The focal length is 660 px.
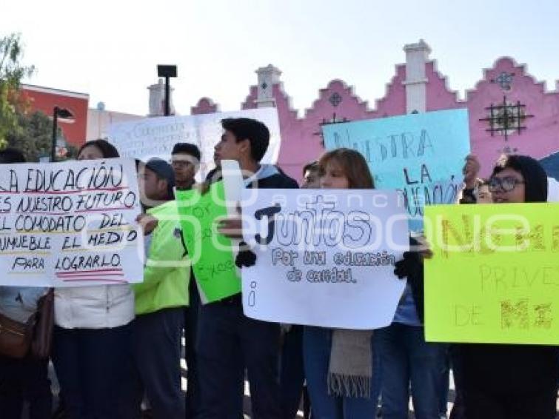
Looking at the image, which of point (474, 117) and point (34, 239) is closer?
point (34, 239)

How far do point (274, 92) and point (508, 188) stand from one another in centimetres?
2230

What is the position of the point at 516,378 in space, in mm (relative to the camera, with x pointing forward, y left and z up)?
(2686, -971, -693)

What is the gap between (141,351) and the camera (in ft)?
12.6

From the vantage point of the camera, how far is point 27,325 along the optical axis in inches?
156

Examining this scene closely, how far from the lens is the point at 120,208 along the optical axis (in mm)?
3744

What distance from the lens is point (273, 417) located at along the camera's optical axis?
138 inches

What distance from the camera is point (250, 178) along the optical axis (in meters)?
3.70

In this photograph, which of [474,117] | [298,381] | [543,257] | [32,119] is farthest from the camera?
[32,119]

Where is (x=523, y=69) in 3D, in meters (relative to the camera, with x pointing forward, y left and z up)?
(19.60, -7.29, 4.20)

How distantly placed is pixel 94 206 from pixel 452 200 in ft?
7.27

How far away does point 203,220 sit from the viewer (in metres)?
3.66

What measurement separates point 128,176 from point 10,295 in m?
1.25

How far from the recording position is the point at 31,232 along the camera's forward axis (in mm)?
3888

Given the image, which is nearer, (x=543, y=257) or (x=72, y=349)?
(x=543, y=257)

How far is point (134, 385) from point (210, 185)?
4.42 feet

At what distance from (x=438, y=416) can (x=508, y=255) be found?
1405 millimetres

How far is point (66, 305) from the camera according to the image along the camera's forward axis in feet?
12.2

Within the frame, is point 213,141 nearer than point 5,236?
No

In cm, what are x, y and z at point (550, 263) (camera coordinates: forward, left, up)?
(283, -117, -23)

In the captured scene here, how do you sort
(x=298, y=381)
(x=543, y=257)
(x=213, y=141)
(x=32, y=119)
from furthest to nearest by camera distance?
(x=32, y=119)
(x=213, y=141)
(x=298, y=381)
(x=543, y=257)

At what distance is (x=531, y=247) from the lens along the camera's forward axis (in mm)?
2854

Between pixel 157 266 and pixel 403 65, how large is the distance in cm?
1914
